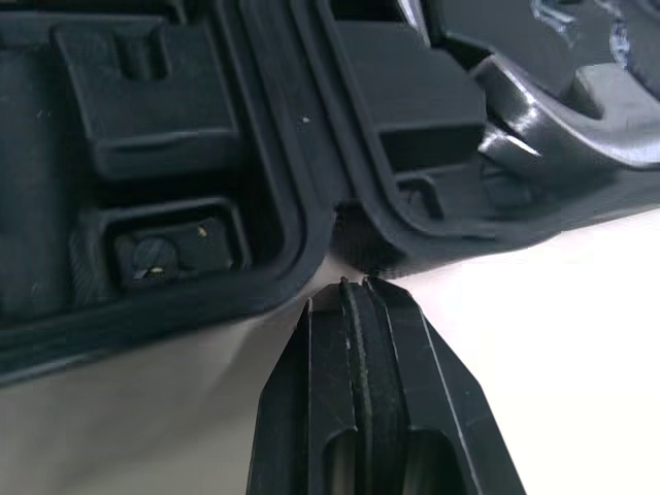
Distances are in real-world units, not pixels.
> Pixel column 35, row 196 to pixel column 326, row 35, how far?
2.7 inches
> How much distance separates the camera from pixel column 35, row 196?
2.9 inches
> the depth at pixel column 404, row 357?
2.6 inches
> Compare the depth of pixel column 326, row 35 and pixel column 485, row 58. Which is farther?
pixel column 485, row 58
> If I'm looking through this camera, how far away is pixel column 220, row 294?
2.6 inches
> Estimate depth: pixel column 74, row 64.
3.1 inches
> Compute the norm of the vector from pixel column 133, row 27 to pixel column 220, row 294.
2.6 inches
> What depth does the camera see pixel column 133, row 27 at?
3.5 inches
